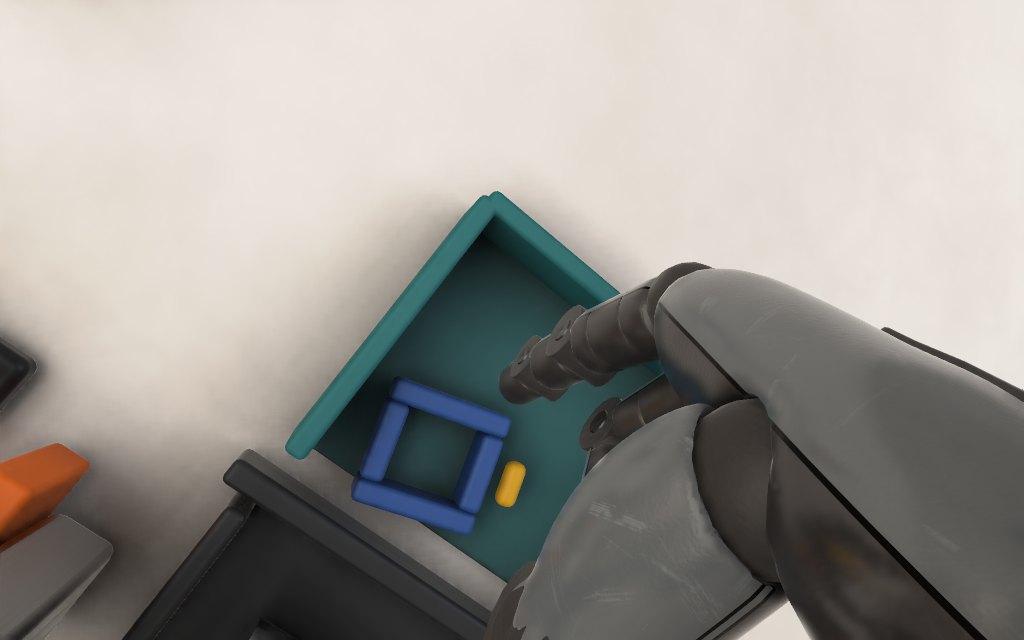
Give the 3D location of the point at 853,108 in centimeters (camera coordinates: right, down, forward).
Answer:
(21.3, -13.2, 39.1)

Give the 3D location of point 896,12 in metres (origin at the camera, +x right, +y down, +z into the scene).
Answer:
(0.246, -0.197, 0.401)

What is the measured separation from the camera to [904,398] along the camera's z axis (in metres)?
0.069

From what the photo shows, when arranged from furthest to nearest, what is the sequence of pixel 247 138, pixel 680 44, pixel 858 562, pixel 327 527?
1. pixel 680 44
2. pixel 247 138
3. pixel 327 527
4. pixel 858 562

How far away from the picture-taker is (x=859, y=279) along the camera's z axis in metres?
0.388

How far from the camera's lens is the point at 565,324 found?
17.7 cm

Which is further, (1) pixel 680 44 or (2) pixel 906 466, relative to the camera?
(1) pixel 680 44

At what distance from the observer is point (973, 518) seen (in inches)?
2.16

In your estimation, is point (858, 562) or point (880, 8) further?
point (880, 8)

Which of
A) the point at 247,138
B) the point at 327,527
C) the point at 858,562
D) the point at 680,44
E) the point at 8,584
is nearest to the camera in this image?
the point at 858,562

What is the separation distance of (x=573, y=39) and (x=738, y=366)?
29.9 cm

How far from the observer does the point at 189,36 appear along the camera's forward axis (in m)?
0.295

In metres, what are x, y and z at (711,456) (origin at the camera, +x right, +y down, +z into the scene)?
(0.026, 0.018, 0.083)

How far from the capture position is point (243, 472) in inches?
10.27

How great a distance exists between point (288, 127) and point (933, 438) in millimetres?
305

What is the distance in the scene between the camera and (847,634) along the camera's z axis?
61 millimetres

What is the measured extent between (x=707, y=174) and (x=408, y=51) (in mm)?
180

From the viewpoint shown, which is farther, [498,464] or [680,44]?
[680,44]

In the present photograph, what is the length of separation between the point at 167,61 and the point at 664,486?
1.021ft

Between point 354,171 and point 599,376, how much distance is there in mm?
194

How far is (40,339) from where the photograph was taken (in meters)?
0.276

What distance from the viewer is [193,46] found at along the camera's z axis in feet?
0.970

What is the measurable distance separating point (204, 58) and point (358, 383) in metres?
0.174
